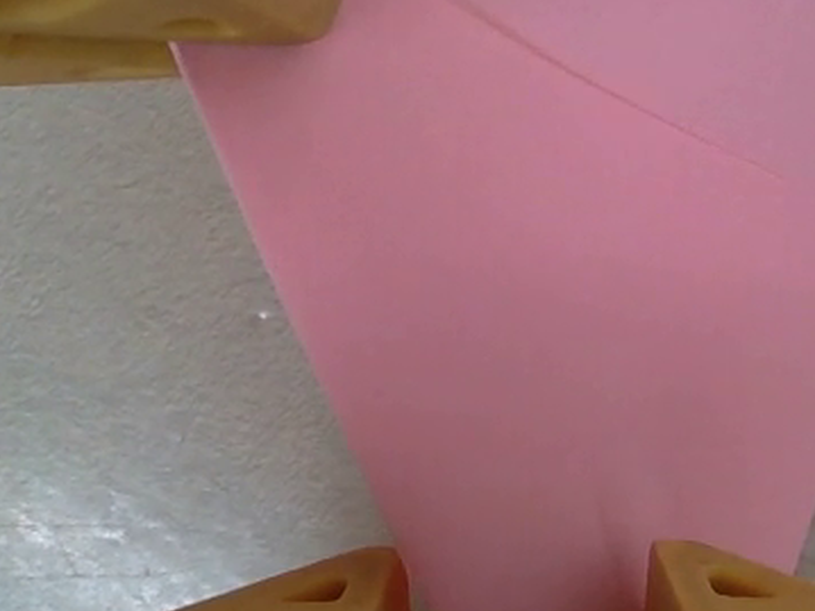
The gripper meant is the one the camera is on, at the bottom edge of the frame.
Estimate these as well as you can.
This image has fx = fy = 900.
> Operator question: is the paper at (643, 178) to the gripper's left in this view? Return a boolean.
False
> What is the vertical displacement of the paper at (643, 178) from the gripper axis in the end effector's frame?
3.3 cm up.
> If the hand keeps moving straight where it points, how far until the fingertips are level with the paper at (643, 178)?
~3.3 cm.
